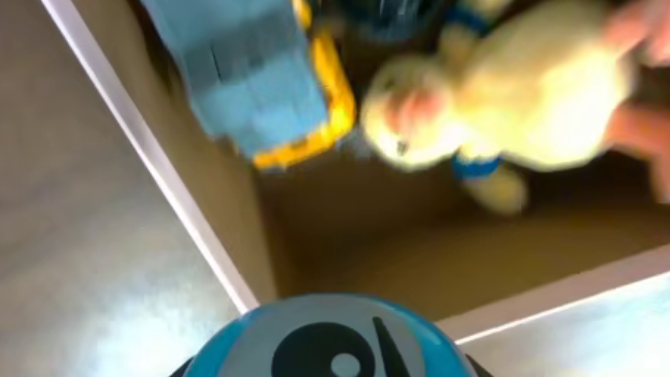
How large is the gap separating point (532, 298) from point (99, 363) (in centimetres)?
28.5

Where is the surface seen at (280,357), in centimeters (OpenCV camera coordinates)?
(-0.9, 2.7, 7.4)

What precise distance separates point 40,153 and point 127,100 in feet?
0.476

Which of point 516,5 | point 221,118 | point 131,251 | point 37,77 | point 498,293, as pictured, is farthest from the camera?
point 131,251

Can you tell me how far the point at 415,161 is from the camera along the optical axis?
21.7 cm

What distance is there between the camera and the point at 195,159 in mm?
180

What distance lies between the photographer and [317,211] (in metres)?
0.269

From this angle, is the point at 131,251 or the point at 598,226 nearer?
the point at 598,226

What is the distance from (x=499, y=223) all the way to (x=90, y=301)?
251mm

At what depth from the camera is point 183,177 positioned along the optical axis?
0.534ft

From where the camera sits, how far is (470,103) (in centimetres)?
19.5

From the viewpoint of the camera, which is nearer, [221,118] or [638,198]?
[221,118]

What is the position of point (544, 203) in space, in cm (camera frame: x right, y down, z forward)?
(10.3, 0.8, 23.4)

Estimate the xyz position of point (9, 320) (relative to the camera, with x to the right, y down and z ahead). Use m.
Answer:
(-0.212, 0.086, 0.304)

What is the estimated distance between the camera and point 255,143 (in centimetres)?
18.1

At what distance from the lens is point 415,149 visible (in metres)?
0.207

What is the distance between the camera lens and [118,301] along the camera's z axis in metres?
0.299

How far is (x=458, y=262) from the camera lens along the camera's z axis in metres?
0.223

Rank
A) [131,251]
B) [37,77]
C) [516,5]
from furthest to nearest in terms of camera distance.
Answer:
[131,251], [37,77], [516,5]

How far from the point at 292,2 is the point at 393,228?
14.4 cm

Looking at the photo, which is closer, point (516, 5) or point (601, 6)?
point (601, 6)

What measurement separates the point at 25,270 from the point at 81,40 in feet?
0.689

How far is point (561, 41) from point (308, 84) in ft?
0.308
